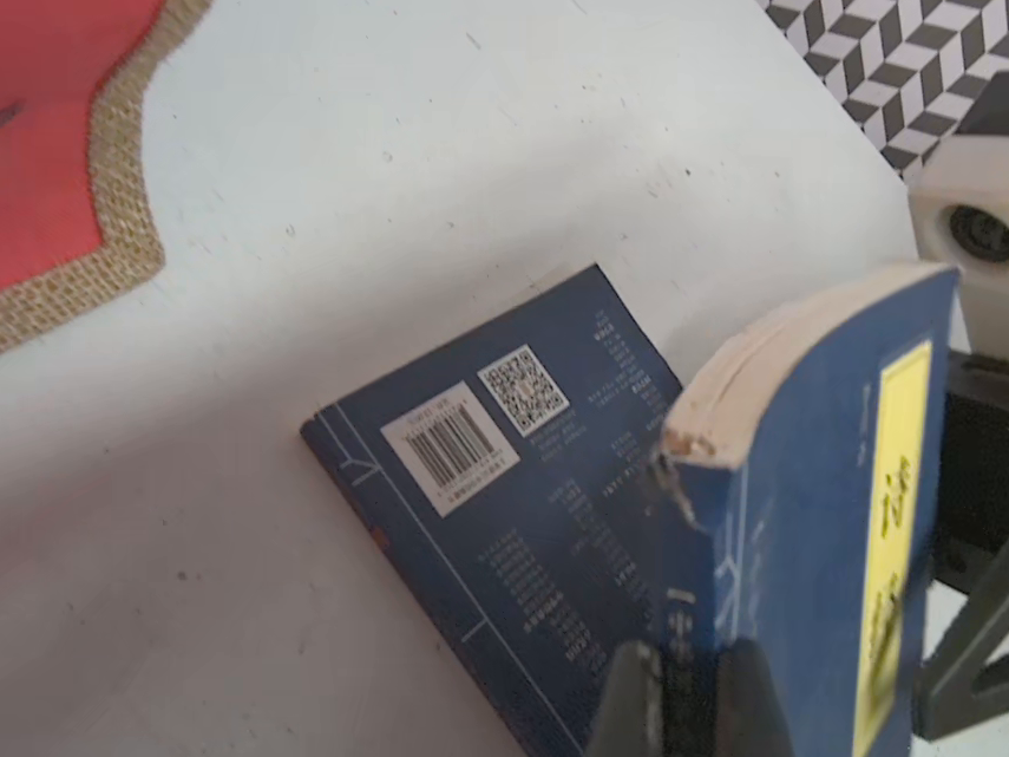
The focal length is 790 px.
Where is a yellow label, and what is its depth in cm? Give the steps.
Location: (898, 439)
Opposite edges: (867, 755), (907, 353)
Span in pixels = sqrt((907 - 867)^2 + (755 - 353)^2) = 404 px
Physical span: about 7.2 cm
Depth = focal length * physical span / span in pixels = 790 * 7.2 / 404 = 14.1 cm
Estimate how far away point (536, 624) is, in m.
0.25
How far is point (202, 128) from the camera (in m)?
0.28
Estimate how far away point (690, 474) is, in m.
0.09
